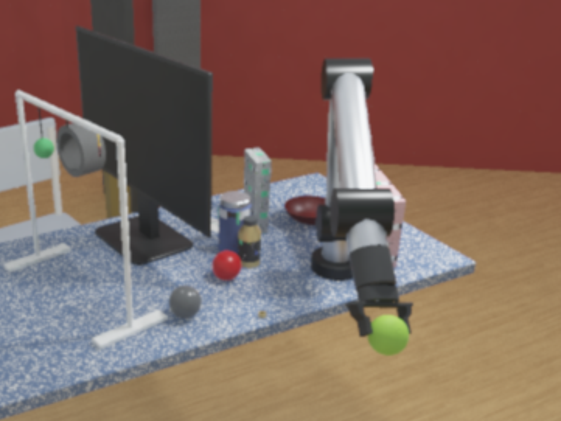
the box at pixel <258, 185> distance to camera:
6 feet
sensor-to-monitor at pixel <154, 139> distance:
5 feet
the jar at pixel <232, 219> camera depth:
5 feet
pixel <395, 370> depth value:
9 feet
est. distance the box at pixel <258, 185> to the monitor at pixel <154, 139>:
1 foot
pixel <254, 263> camera range:
5 feet
the ball at pixel <226, 266> camera distance:
5 feet
